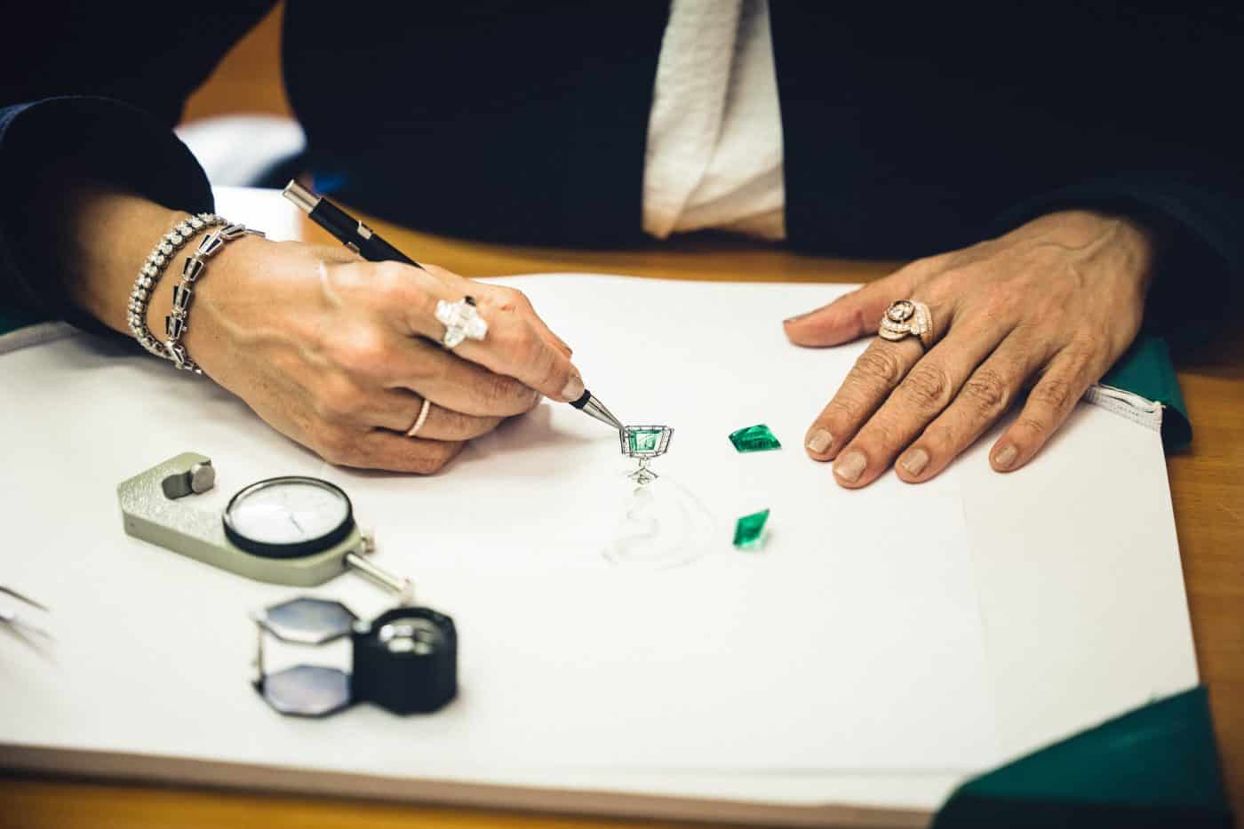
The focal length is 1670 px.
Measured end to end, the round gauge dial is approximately 44 millimetres.
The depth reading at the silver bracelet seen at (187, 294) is 643 millimetres.
